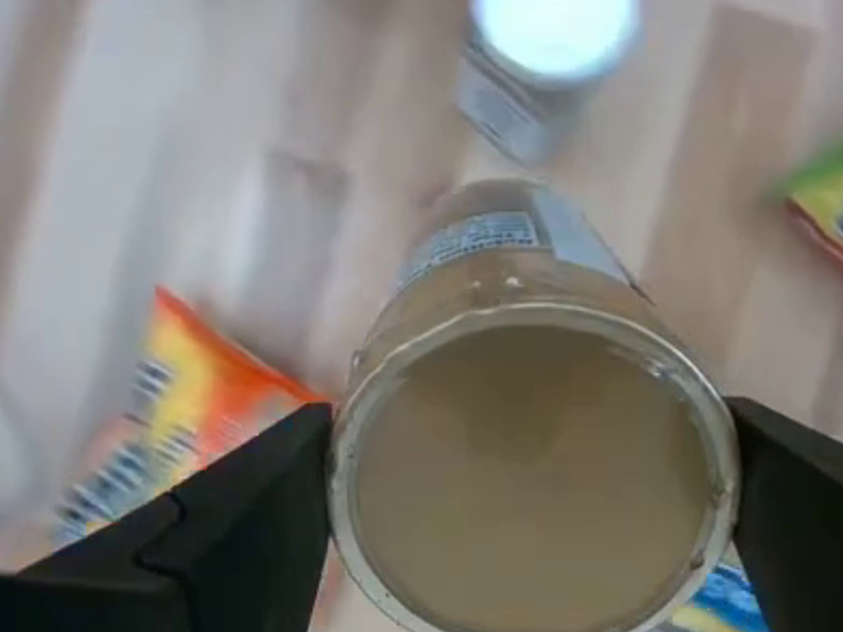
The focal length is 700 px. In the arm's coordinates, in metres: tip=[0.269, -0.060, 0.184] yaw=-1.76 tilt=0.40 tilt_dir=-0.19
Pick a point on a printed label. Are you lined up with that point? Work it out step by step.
Printed label: at (475, 238)
Going straight down, the gripper lands at: (534, 435)
Error right in the image ≈ -0.010 m
Error up in the image ≈ 0.034 m
Image right, in the arm's axes = (cos(yaw), sin(yaw)) = (cos(-1.76), sin(-1.76)) = (-0.188, -0.982)
Image up, in the arm's axes = (-sin(yaw), cos(yaw)) = (0.982, -0.188)
Move = error right × image right + error up × image up = -0.010 × (-0.188, -0.982) + 0.034 × (0.982, -0.188) = (0.035, 0.003) m
Target = tip + move = (0.269, -0.060) + (0.035, 0.003) = (0.304, -0.057) m
Distance to move = √(0.035² + 0.003²) = 0.035 m
Lined up (within 0.02 m)? 0.035 ≥ 0.02, so no
